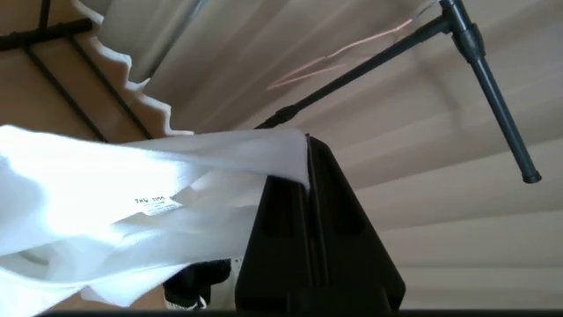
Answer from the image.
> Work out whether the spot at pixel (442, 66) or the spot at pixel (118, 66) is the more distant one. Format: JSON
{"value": "spot at pixel (118, 66)"}
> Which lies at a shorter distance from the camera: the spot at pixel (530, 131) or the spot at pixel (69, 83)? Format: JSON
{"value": "spot at pixel (530, 131)"}
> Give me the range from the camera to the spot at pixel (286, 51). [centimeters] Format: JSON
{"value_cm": 87.3}
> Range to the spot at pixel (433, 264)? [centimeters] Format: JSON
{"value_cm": 95.6}
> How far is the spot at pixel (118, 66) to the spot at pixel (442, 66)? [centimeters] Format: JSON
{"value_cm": 128.5}
